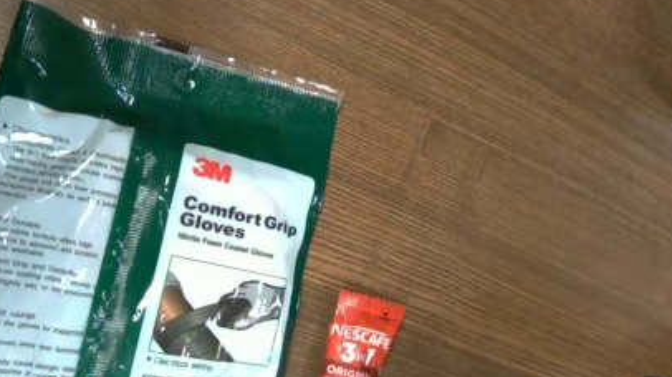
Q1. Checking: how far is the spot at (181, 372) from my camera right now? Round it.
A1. Its depth is about 21 cm.

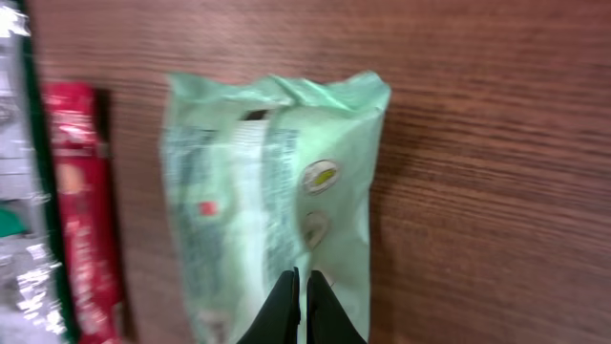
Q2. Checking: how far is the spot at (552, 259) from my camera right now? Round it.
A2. Its depth is about 10 cm.

